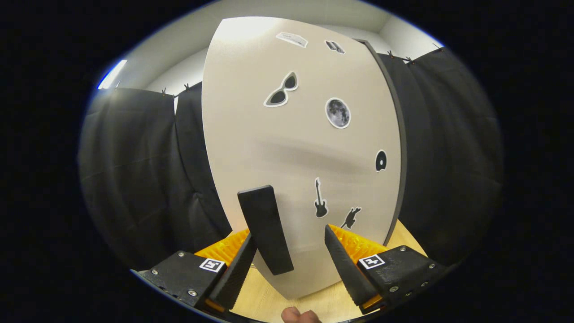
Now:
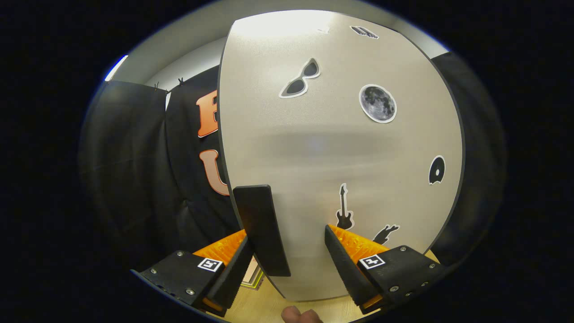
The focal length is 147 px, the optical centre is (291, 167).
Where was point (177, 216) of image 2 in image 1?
[187, 209]
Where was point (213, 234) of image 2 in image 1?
[220, 224]
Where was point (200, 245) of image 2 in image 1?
[206, 238]
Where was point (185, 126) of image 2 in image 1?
[193, 127]
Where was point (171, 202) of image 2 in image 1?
[182, 196]
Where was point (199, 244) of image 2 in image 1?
[207, 233]
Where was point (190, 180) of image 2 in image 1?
[200, 175]
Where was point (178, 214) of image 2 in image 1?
[189, 207]
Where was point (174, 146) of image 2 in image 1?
[184, 144]
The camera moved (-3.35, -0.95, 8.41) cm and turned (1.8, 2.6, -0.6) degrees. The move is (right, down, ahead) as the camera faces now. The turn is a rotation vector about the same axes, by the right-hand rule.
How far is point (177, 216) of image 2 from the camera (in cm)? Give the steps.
Same point in image 1: (187, 209)
Lens distortion: too large to triangulate
Depth by eye ≈ 72.8 cm
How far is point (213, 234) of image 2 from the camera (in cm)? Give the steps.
Same point in image 1: (220, 224)
Lens distortion: too large to triangulate
Depth by eye ≈ 87.9 cm
